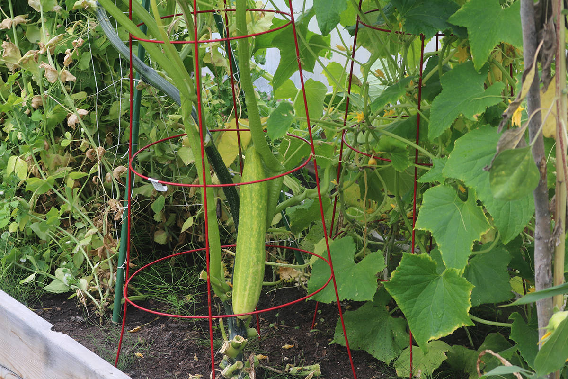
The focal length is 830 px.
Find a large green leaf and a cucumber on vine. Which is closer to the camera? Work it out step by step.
Large green leaf: pixel (479, 180), depth: about 129.8 cm
Cucumber on vine: pixel (251, 236), depth: about 153.1 cm
Depths: 129.8 < 153.1
Closer: large green leaf
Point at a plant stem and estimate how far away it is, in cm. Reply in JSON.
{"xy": [489, 321], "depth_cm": 154.6}
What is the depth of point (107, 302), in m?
2.001
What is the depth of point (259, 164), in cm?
155.6
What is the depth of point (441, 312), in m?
1.416
